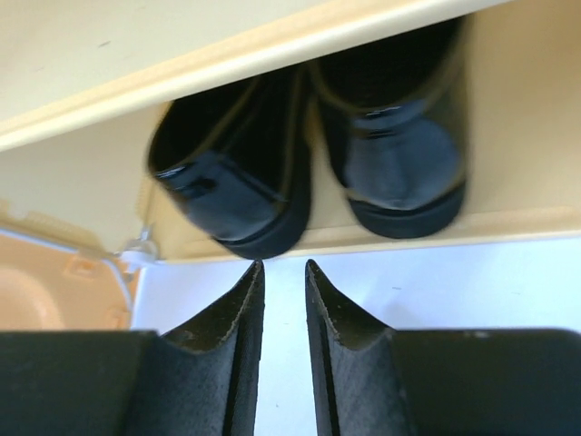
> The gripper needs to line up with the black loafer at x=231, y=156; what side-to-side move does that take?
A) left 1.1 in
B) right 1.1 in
A
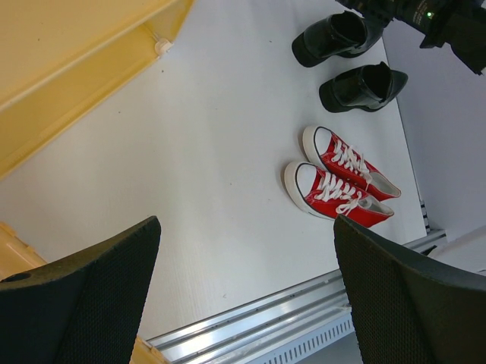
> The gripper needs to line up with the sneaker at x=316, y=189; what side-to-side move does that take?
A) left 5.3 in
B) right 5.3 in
B
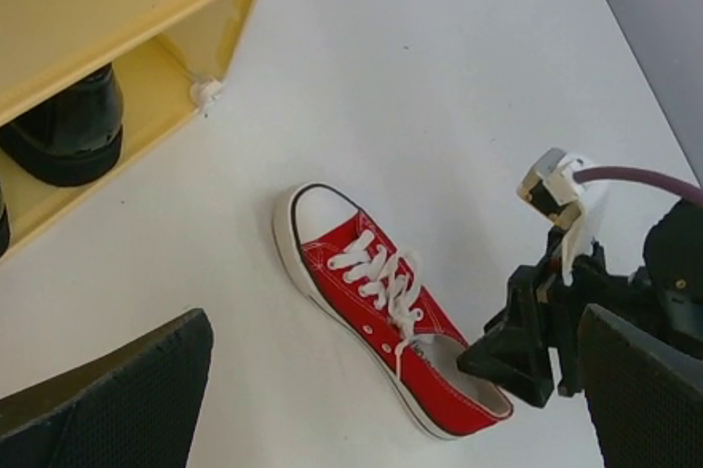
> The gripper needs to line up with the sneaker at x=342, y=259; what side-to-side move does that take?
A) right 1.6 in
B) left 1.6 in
B
